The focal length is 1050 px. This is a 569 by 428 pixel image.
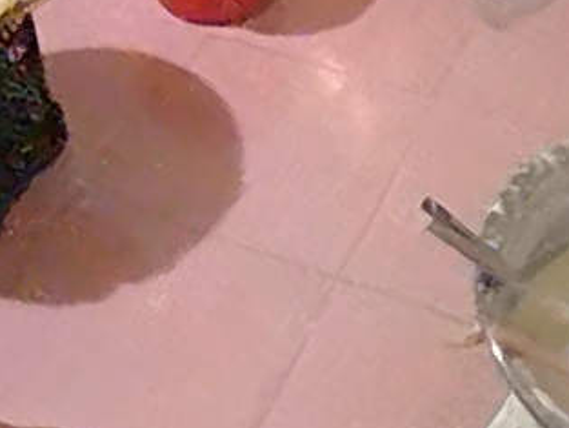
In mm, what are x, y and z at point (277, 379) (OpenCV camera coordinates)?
(-12, 273, 1722)

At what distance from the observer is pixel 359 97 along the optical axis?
7.443ft

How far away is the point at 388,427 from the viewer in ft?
5.466

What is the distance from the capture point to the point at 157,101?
2.129m

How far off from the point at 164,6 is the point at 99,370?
0.896 m

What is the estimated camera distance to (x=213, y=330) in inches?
70.03

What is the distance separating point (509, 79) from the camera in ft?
7.582

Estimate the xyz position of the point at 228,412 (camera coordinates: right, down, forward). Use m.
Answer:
(-0.089, 0.313, 1.646)

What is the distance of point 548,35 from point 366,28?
1.328ft

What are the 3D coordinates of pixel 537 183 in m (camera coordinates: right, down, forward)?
(0.238, -0.029, 0.979)

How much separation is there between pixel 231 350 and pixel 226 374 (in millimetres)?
50

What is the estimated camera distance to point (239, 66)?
223.5 cm

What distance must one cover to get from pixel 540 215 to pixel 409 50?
4.703 ft

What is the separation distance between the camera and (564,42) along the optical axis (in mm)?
2307

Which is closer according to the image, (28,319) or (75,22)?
(28,319)

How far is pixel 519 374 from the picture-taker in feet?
2.695

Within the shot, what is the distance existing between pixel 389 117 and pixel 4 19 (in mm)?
927

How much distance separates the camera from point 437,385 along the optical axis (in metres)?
1.726

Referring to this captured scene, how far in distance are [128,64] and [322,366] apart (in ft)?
2.565
